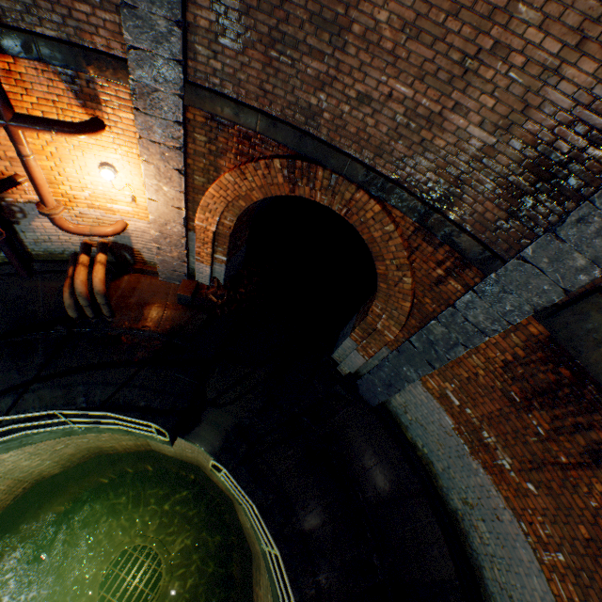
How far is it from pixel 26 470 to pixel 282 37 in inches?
428

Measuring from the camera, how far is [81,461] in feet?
30.2

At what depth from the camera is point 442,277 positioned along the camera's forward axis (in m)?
4.54

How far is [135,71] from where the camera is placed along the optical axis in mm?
3844

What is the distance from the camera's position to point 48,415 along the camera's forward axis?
5621 millimetres

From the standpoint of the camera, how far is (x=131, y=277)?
7.16m

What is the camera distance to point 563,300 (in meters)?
3.56

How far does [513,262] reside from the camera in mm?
3621

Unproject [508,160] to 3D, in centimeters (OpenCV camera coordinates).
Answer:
(229, -155, 332)

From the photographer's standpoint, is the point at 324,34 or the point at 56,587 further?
the point at 56,587

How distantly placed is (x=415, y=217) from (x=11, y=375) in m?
7.78

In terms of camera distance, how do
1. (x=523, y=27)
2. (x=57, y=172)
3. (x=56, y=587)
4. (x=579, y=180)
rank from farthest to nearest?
(x=56, y=587), (x=57, y=172), (x=579, y=180), (x=523, y=27)

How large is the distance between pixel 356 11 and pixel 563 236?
10.5 ft

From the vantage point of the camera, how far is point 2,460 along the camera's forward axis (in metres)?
6.50

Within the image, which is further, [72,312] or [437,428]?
[72,312]

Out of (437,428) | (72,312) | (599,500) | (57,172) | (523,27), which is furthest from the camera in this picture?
(72,312)

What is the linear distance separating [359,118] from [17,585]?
18406mm

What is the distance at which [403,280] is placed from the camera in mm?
4848

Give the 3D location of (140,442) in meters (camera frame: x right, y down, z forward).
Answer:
(-4.70, 4.15, 8.82)

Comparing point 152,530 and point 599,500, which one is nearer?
point 599,500

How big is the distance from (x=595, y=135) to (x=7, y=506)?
1421 centimetres

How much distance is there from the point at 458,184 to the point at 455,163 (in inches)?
10.4

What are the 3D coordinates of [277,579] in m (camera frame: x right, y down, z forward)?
(-0.40, 4.70, 5.07)
